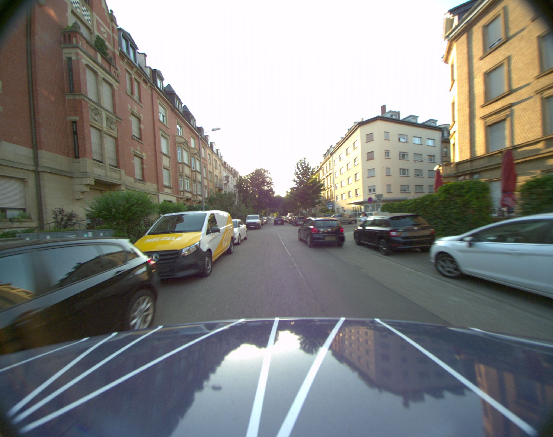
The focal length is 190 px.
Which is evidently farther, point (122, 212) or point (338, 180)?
point (338, 180)

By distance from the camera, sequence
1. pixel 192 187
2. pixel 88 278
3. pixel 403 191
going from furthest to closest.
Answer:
pixel 403 191 > pixel 192 187 > pixel 88 278

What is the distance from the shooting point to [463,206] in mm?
8448

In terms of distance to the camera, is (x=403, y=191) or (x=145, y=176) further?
(x=403, y=191)

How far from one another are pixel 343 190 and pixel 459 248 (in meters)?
39.7

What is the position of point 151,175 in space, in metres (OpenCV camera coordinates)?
(-12.63, -4.54, 19.43)

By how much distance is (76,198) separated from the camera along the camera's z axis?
11086 mm

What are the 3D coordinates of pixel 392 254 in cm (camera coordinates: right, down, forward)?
(389, 113, 657)

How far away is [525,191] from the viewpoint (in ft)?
21.1

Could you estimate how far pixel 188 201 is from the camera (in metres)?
26.6

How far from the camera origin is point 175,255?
445 centimetres

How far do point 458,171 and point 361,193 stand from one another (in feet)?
57.3

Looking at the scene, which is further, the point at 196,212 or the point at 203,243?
the point at 196,212

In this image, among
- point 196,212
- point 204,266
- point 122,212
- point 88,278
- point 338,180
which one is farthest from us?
point 338,180

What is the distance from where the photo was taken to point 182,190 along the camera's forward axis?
24.8m

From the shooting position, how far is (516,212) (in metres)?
6.65

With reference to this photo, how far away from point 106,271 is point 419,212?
43.6 ft

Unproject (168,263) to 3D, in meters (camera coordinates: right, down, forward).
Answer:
(-2.50, 0.98, 4.45)

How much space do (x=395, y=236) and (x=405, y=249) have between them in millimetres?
547

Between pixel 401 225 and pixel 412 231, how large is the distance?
0.36 meters

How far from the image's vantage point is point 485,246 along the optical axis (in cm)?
367

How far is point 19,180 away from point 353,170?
38.2 meters

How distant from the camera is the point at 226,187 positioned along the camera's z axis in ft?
165
